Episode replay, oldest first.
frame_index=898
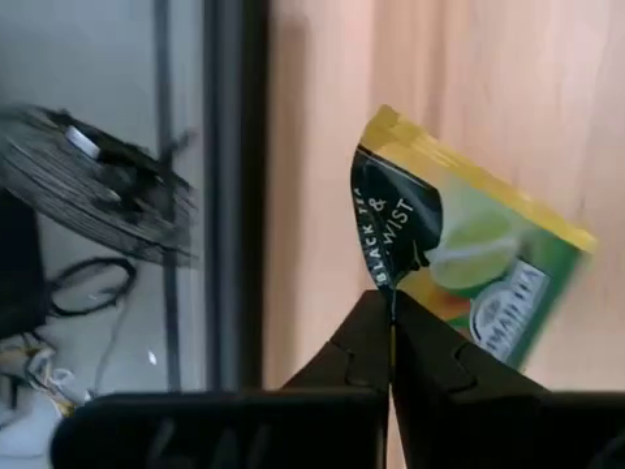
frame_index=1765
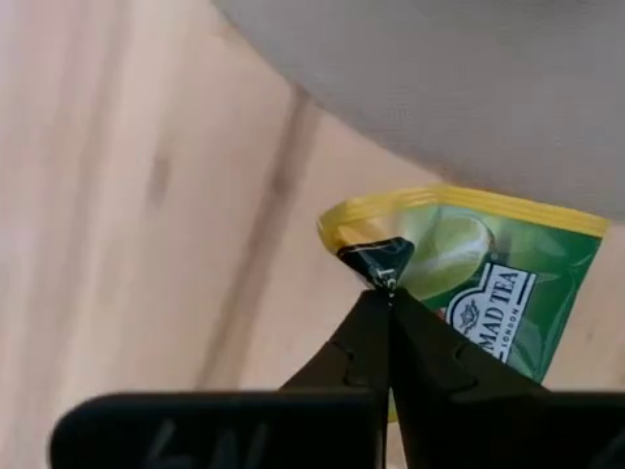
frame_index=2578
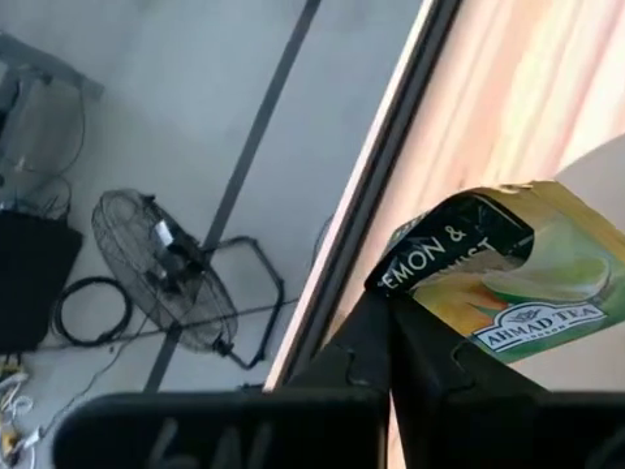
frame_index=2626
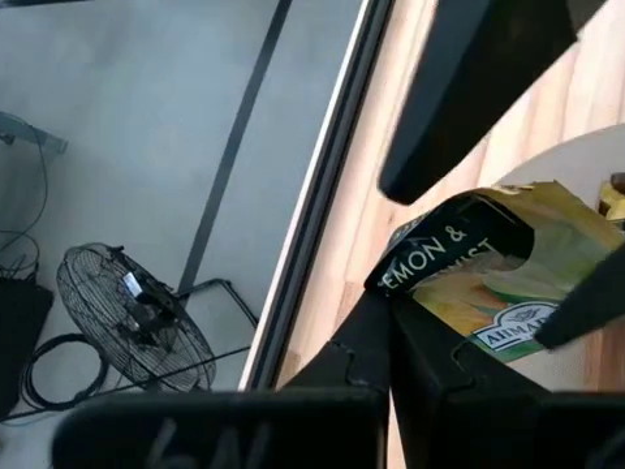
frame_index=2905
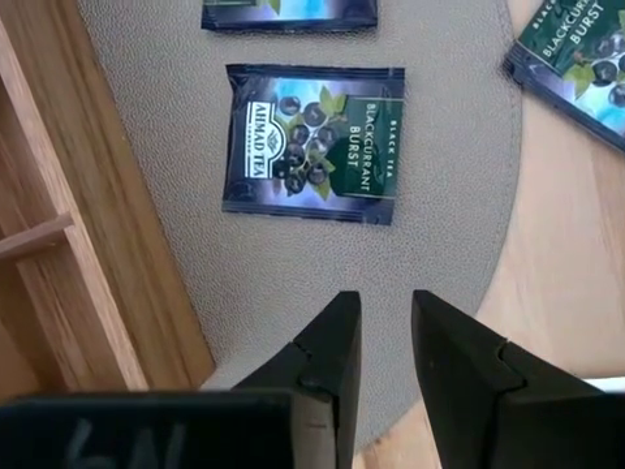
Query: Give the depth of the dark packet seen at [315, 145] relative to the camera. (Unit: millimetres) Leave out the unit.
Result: 179
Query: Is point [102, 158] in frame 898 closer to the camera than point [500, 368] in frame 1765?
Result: no
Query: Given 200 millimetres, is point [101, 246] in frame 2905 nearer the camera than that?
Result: yes
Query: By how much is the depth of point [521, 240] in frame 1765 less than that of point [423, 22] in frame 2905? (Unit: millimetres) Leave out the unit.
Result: 71
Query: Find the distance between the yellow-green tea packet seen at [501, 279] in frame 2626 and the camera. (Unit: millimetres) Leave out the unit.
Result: 96
